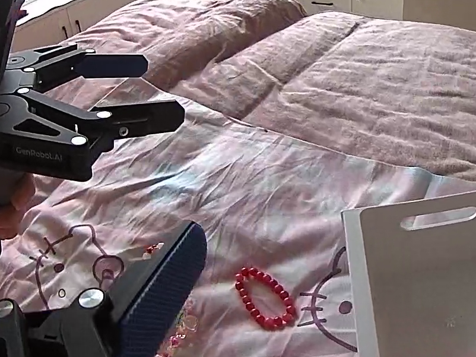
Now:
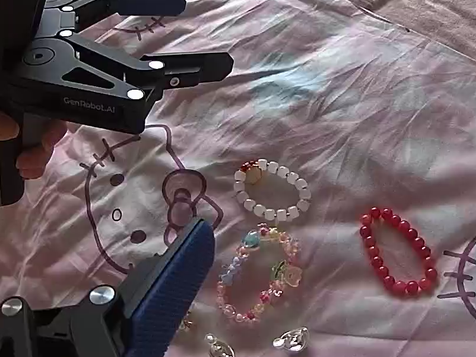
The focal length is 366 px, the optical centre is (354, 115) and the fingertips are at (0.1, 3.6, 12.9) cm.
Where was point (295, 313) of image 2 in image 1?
[198, 350]
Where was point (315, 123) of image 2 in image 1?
[197, 213]
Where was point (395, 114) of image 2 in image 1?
[255, 198]
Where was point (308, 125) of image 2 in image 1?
[192, 214]
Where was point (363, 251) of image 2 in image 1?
[240, 300]
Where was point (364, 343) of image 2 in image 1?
out of view
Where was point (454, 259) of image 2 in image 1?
[307, 297]
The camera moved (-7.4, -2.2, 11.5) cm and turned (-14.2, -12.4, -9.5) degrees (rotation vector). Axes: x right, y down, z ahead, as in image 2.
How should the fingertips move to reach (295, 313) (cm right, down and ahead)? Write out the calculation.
In image 1: (198, 350)
Lens distortion: too large to triangulate
Depth by eye ~ 25.3 cm
Right of the camera ~ -4.6 cm
Down from the camera ~ 15.5 cm
Offset = (right, down, depth) - fingertips = (-4.6, 15.5, 25.3) - (0.1, 3.6, 12.9) = (-4.7, 11.9, 12.4) cm
Between the fingers? no
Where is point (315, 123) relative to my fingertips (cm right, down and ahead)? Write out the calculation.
In image 1: (197, 213)
Lens distortion: too large to triangulate
Depth by eye ~ 35.7 cm
Right of the camera = (x - centre x) * depth / focal length = (315 - 354) * 35.7 / 366 = -3.8 cm
Down from the camera = (y - centre y) * depth / focal length = (123 - 115) * 35.7 / 366 = 0.8 cm
Offset = (right, down, depth) - fingertips = (-3.8, 0.8, 35.7) - (0.1, 3.6, 12.9) = (-3.9, -2.8, 22.8) cm
Between the fingers? no
